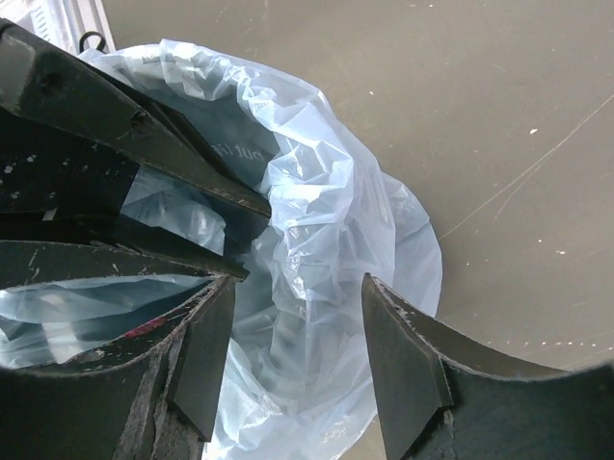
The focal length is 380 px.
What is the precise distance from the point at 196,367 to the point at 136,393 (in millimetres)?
33

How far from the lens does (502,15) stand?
0.365 meters

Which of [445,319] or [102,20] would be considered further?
[102,20]

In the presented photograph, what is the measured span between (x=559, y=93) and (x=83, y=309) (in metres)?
0.424

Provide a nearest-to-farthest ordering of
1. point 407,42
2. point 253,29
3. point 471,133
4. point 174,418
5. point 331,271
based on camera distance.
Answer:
point 174,418 < point 331,271 < point 471,133 < point 407,42 < point 253,29

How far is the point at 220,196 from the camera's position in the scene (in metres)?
0.171

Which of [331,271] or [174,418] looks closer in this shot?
[174,418]

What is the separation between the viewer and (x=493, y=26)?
367 millimetres

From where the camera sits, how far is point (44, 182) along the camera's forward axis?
14.3 cm

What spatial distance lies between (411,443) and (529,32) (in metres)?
0.407

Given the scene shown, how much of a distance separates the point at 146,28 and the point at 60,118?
49.1 cm

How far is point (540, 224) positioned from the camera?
335 millimetres

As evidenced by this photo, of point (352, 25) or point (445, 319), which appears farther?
point (352, 25)

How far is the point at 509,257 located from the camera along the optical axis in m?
0.341

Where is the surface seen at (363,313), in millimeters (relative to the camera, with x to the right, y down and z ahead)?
(21, 31, 141)

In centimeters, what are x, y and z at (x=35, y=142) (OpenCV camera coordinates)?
(-9.5, -3.1, 13.1)

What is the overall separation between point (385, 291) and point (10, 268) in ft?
0.415

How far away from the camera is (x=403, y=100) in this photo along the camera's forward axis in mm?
389

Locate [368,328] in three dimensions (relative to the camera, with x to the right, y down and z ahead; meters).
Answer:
(0.021, 0.034, 0.130)

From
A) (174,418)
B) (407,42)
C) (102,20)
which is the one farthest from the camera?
(102,20)

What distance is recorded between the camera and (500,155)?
0.353 meters

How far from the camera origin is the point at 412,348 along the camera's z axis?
0.271 feet
